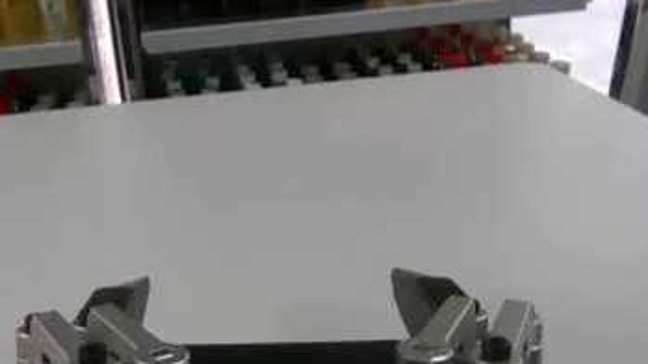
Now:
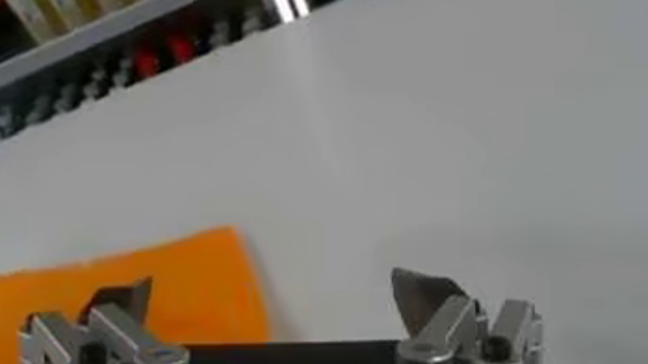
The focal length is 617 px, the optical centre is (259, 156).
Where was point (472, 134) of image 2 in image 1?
[220, 242]
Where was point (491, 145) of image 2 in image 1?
[231, 255]
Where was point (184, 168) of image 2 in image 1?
out of view
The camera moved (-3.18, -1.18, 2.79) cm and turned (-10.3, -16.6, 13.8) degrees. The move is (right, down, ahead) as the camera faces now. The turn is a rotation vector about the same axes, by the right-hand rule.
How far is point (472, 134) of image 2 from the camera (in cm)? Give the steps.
Match in image 1: (220, 242)
Lens distortion: small
Without the rotation = (220, 242) rotated by (10.3, 16.6, -13.8) degrees = (408, 117)
Parallax in x = 408 - 472 = -64 px
Pixels from centre = 408 - 259 = 149 px
Depth = (focal length * move right - pixels from centre * move ahead) / parallax = (617 * (-3.18) - 149 * 2.79) / (-64) = (-1962.06 - 415.71) / (-64) = -2377.77 / (-64) = 37.2 cm
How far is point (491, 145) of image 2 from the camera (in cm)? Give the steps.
Match in image 1: (231, 255)
Lens distortion: small
Without the rotation = (231, 255) rotated by (10.3, 16.6, -13.8) degrees = (423, 127)
Parallax in x = 423 - 491 = -68 px
Pixels from centre = 423 - 259 = 164 px
Depth = (focal length * move right - pixels from centre * move ahead) / parallax = (617 * (-3.18) - 164 * 2.79) / (-68) = (-1962.06 - 457.56) / (-68) = -2419.62 / (-68) = 35.6 cm
